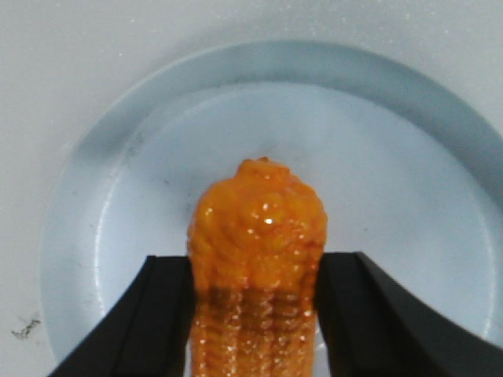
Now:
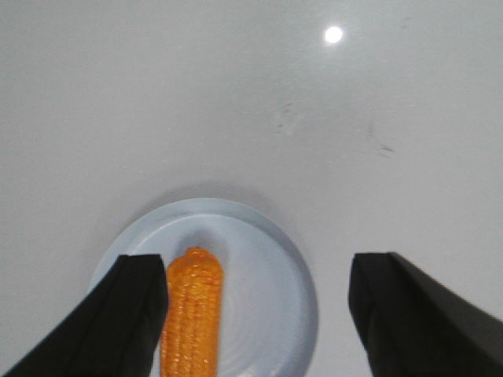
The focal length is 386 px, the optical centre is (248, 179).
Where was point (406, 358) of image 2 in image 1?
on the gripper
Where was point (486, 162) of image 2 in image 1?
out of view
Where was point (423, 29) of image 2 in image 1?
out of view
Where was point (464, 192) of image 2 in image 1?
out of view
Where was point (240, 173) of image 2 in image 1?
out of view
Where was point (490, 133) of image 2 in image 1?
out of view
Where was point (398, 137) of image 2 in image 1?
out of view
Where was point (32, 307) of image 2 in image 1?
out of view
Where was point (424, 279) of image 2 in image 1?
on the gripper
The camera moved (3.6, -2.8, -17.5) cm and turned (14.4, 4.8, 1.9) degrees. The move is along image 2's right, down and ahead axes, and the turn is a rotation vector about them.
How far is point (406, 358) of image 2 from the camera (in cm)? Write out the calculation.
Match in image 1: it moves with the camera, so can't triangulate
Depth by eye: about 7.5 cm
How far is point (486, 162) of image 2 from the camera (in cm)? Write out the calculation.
Match in image 1: out of view, so can't triangulate
Depth by eye: about 31.6 cm
